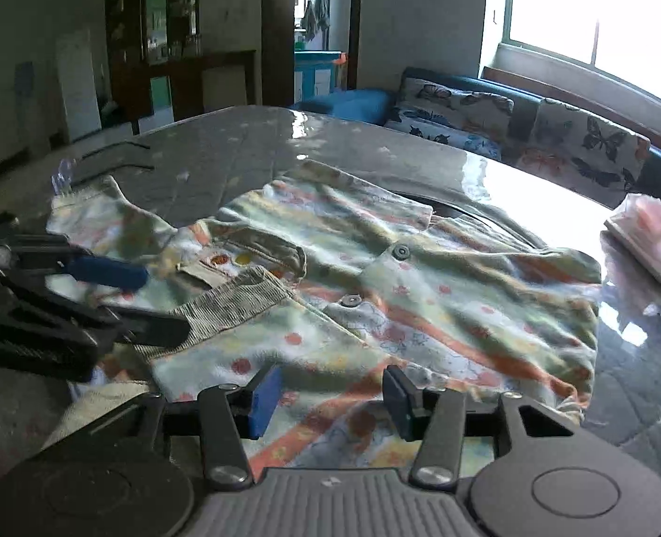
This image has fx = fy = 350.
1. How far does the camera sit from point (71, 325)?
0.11 m.
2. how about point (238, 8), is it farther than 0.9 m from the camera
Yes.
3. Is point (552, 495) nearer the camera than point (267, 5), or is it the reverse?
Point (552, 495).
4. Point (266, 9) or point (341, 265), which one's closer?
Point (341, 265).
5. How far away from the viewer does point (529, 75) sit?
1.81 m.
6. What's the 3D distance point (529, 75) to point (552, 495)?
2.57 m.
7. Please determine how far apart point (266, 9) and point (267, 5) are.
0.03 m.
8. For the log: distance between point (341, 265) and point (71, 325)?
0.19 m.
